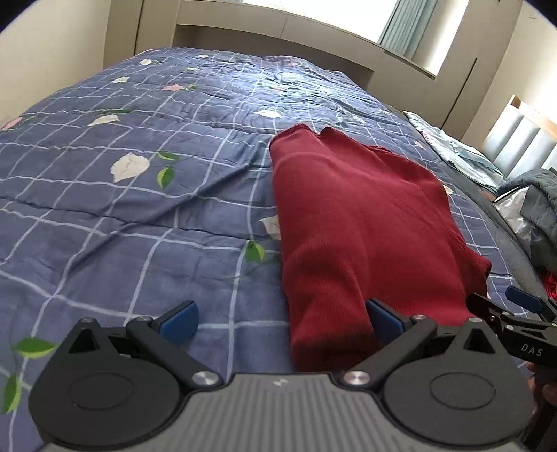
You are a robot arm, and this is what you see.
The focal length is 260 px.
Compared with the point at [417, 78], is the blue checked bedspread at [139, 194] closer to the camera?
yes
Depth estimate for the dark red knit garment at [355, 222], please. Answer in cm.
17.6
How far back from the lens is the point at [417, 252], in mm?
186
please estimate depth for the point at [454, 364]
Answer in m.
0.055
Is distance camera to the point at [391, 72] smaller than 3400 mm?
yes
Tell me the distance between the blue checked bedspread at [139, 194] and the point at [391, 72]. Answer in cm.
186.2
